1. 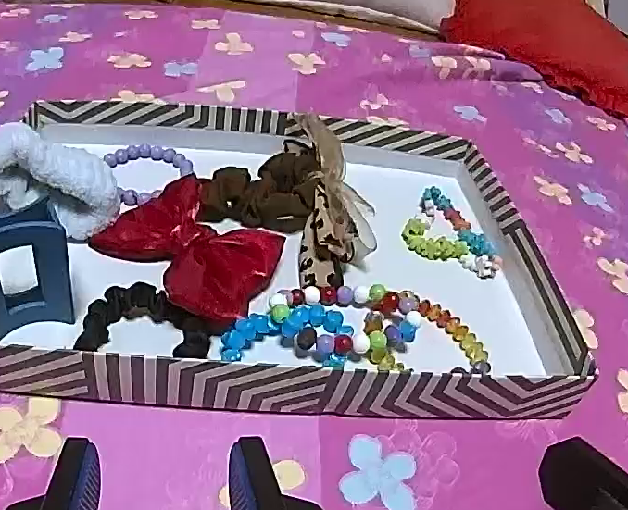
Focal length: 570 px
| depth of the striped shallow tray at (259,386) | 23.4 centimetres. |
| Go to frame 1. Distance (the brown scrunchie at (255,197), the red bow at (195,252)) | 6.5 centimetres. |
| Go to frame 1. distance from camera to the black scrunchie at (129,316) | 27.6 centimetres. |
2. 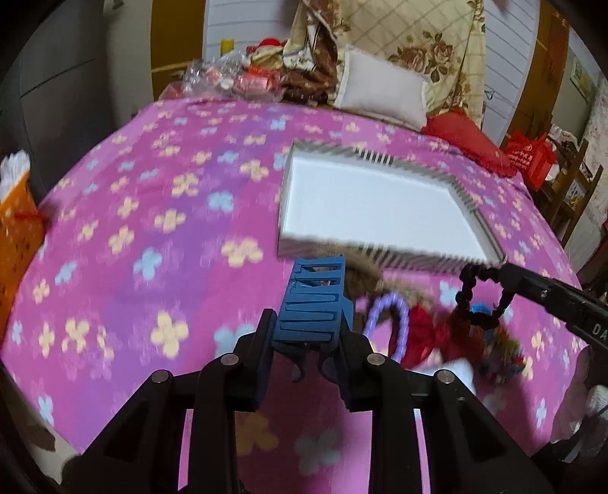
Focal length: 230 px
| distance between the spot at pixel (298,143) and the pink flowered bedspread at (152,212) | 25.4 centimetres. |
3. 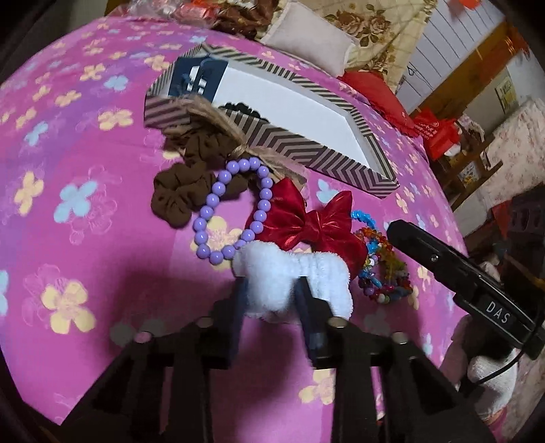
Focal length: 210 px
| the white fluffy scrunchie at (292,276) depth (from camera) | 11.8 centimetres. |
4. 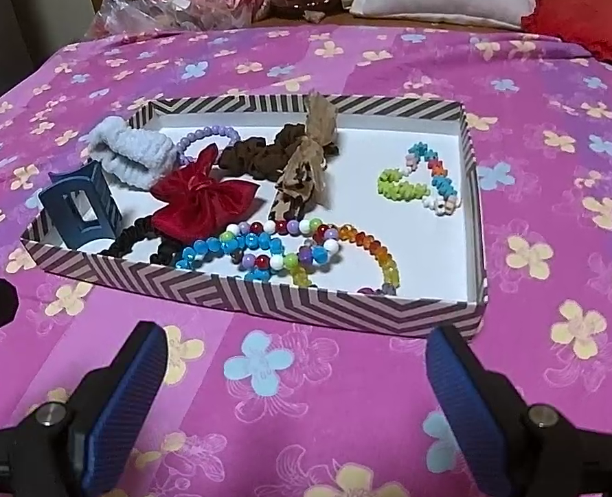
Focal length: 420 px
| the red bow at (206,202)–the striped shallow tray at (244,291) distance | 10.2 centimetres. |
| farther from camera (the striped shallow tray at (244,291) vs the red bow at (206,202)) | The red bow. |
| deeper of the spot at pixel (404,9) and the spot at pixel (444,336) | The spot at pixel (404,9). |
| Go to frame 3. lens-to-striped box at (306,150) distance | 20.3 centimetres. |
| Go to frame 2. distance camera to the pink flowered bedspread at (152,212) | 26.5 centimetres. |
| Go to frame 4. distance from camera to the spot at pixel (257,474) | 18.5 centimetres. |
